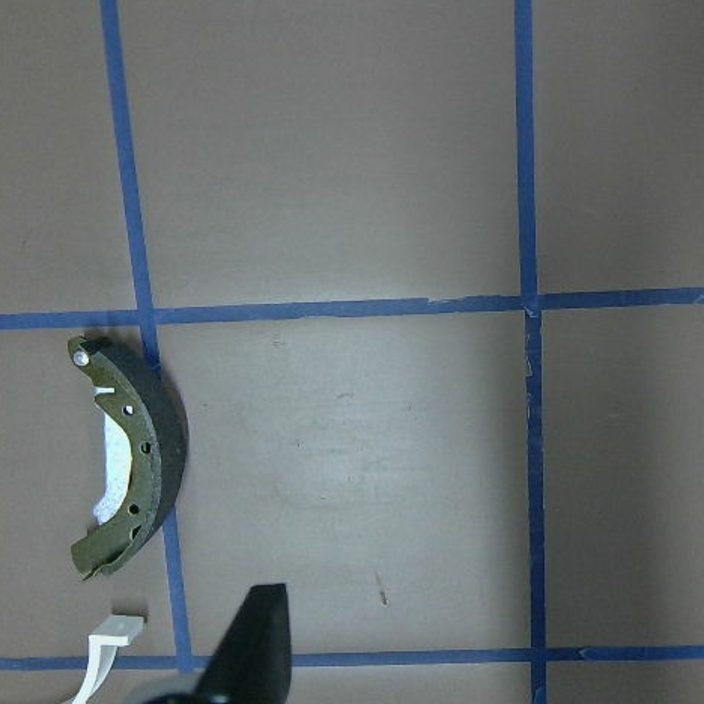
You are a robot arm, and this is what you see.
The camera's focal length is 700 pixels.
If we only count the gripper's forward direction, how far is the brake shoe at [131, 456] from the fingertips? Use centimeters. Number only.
26.6

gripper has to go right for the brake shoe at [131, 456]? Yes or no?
No.

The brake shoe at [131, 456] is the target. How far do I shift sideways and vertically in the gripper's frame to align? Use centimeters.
20.7 left, then 4.1 down

